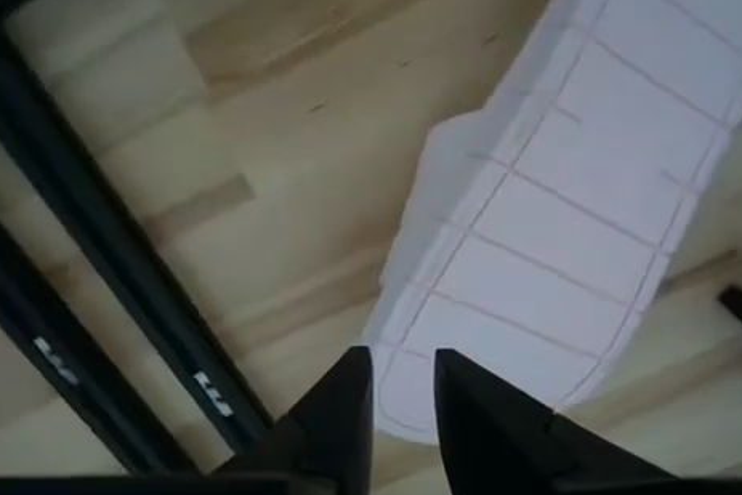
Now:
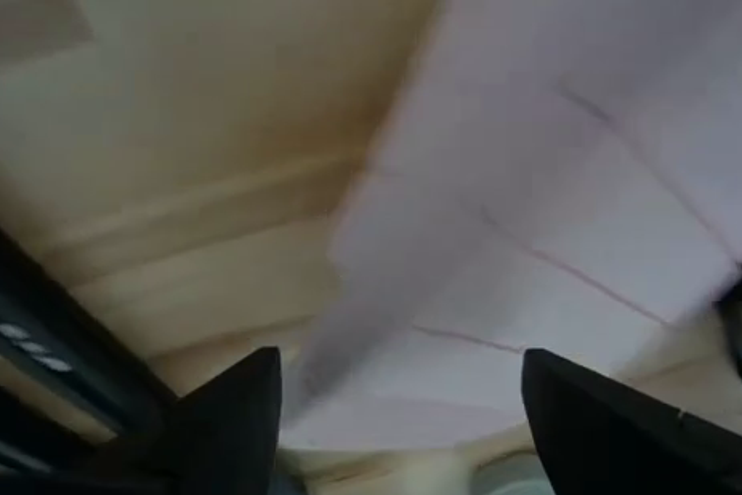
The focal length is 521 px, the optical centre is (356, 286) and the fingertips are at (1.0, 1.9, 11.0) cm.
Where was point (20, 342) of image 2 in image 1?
[207, 388]
